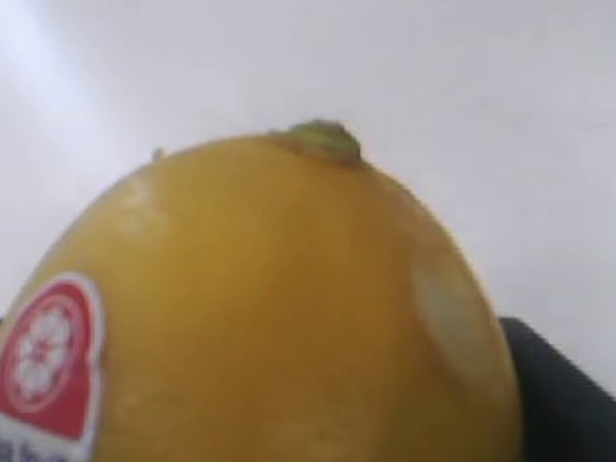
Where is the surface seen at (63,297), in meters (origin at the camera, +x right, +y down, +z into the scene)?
(-0.023, 0.006, 0.090)

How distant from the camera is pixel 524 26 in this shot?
1.760 ft

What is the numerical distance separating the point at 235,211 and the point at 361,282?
0.013 meters

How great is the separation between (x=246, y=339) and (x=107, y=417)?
1.3 cm

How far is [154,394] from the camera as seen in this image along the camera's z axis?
8.3cm

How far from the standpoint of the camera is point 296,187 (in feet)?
0.311

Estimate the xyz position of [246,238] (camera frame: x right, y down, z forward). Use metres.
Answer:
(-0.006, 0.001, 0.089)

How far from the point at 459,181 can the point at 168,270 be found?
0.407 metres

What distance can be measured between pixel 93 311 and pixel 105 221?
0.012 meters

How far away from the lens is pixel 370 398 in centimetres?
8.5

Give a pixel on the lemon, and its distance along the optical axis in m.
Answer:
[254,388], 0.083 m

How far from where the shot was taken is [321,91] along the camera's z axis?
0.555 m

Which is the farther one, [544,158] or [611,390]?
[544,158]

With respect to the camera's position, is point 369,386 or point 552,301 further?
point 552,301

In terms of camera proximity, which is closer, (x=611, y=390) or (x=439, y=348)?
(x=439, y=348)

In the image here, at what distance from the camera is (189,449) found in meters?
0.081

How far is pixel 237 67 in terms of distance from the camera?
594mm

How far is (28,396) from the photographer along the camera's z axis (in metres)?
0.087
